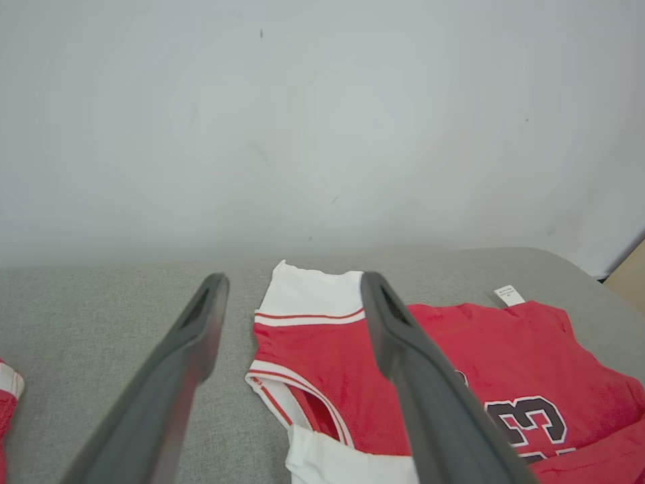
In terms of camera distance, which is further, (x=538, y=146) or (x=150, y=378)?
(x=538, y=146)

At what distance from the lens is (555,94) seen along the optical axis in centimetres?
71.2

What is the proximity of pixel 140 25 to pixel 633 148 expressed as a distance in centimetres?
117.5

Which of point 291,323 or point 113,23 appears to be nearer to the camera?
point 291,323

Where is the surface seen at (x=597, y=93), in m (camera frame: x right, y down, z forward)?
(0.595, -0.321, 0.758)

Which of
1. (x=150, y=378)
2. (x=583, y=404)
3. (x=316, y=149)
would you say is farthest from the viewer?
(x=316, y=149)

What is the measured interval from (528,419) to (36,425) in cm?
40.6

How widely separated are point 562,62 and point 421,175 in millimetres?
341

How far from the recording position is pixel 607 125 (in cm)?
82.8

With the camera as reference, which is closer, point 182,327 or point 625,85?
point 182,327

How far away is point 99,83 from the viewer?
1.303 feet

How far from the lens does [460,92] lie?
2.038 feet

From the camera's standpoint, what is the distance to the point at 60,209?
454 mm

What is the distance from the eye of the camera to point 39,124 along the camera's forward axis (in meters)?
0.39

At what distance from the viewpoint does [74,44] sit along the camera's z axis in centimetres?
36.7

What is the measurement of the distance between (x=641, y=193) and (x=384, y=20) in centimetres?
107.2

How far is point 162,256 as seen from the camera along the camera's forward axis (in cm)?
56.2

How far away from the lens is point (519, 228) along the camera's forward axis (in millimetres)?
928

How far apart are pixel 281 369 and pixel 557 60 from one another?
775mm

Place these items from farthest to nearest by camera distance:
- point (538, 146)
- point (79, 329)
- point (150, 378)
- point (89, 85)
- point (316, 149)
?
point (538, 146)
point (316, 149)
point (89, 85)
point (79, 329)
point (150, 378)

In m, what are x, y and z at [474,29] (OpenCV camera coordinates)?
(0.248, -0.348, 0.569)

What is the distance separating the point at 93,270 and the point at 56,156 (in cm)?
20.1

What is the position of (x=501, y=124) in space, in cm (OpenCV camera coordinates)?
(35.8, -23.5, 70.0)
